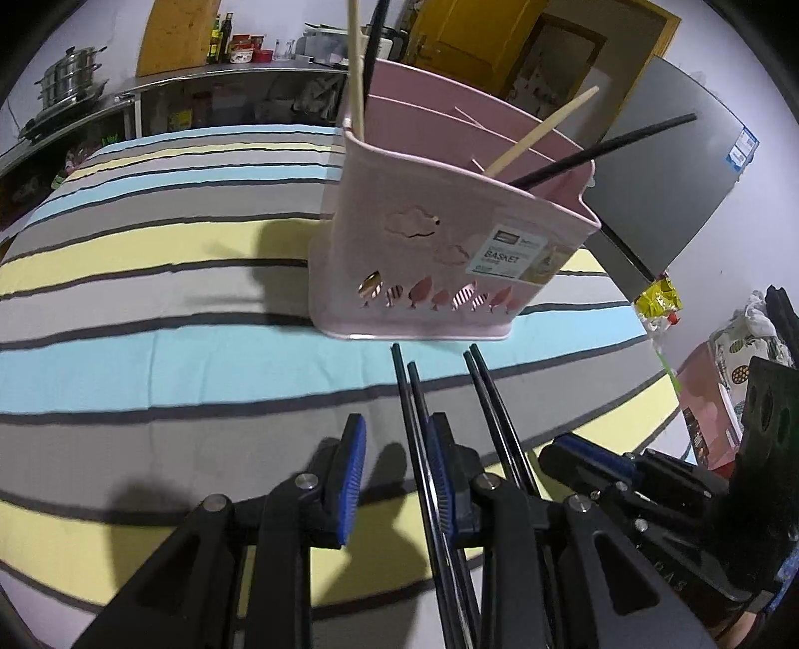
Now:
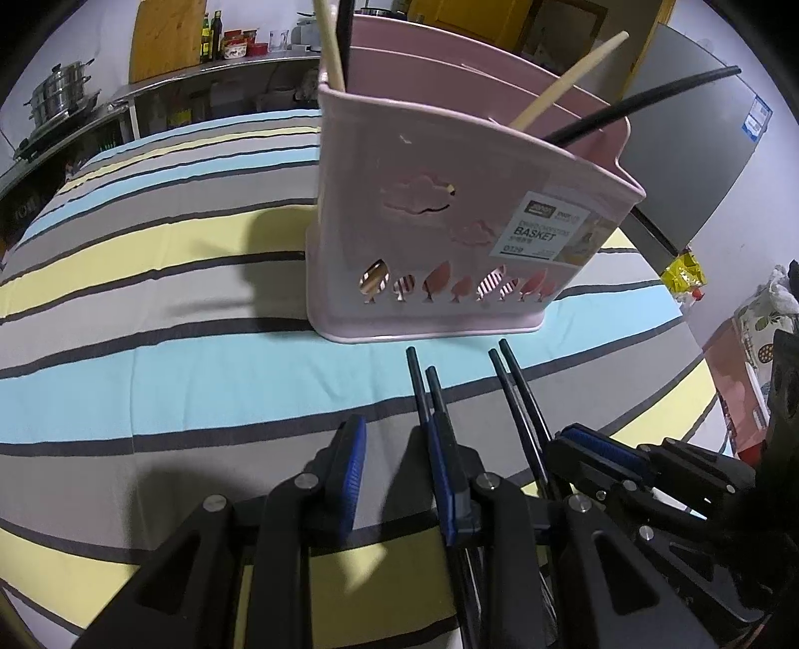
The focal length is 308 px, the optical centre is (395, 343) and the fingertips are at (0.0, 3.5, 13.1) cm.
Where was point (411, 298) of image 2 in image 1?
[398, 305]
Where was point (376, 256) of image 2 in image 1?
[374, 269]
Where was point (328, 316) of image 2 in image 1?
[328, 315]
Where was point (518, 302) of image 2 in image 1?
[487, 313]
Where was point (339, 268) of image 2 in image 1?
[342, 276]
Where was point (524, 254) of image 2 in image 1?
[492, 273]
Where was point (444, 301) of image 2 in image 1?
[425, 308]
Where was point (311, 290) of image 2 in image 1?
[313, 293]
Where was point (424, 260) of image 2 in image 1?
[411, 274]
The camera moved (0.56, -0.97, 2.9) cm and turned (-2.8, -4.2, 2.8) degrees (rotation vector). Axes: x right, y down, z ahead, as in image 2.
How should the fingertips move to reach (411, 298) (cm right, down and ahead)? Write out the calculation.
In image 1: (398, 305)
Lens distortion: small
With the camera's turn undone = (398, 305) rotated by (2.8, 4.2, -2.8) degrees = (418, 289)
Disparity in y = 289 − 298 = -9 px, too small to triangulate
Depth by eye ≈ 13.6 cm
Right of the camera = (x − centre x) × depth ÷ focal length = (411 − 395) × 13.6 ÷ 308 = 0.7 cm
Down from the camera = (y − centre y) × depth ÷ focal length = (298 − 343) × 13.6 ÷ 308 = -2.0 cm
From the fingertips = (right, down, depth) − fingertips = (0.7, -2.0, 13.6) − (0.0, 3.5, 13.1) = (0.7, -5.5, 0.5) cm
Would closing now pinch that exact spot? no
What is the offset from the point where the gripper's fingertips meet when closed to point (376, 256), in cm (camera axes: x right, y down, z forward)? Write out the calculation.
In image 1: (374, 269)
Lens distortion: small
With the camera's turn undone = (374, 269) rotated by (2.8, 4.2, -2.8) degrees = (392, 254)
Disparity in x = 392 − 376 = 16 px
Pixels from centre = 392 − 395 = -3 px
Depth = (focal length × move right − pixels from centre × move ahead) ÷ disparity = (308 × 0.56 − (-3) × 2.9) ÷ 16 = (172.48 − (-8.7)) ÷ 16 = 181.18 ÷ 16 = 11.3 cm
Right of the camera = (x − centre x) × depth ÷ focal length = (376 − 395) × 11.3 ÷ 308 = -0.7 cm
Down from the camera = (y − centre y) × depth ÷ focal length = (256 − 343) × 11.3 ÷ 308 = -3.2 cm
From the fingertips = (right, down, depth) − fingertips = (-0.7, -3.2, 11.3) − (0.0, 3.5, 13.1) = (-0.7, -6.7, -1.8) cm
Would closing now pinch that exact spot? no
